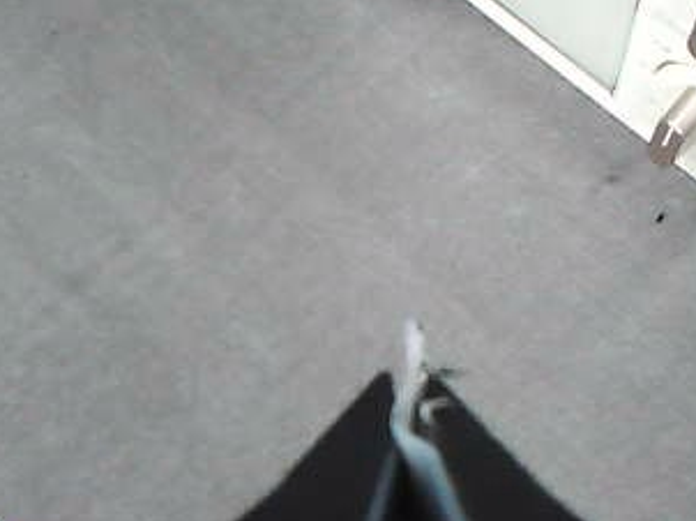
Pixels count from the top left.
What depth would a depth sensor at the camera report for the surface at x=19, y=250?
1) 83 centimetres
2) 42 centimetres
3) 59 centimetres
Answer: 2
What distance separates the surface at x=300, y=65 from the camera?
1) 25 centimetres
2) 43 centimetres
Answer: 2
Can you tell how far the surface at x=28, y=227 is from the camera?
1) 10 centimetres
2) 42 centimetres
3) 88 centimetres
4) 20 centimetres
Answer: 2
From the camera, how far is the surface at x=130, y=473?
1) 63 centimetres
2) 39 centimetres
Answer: 2
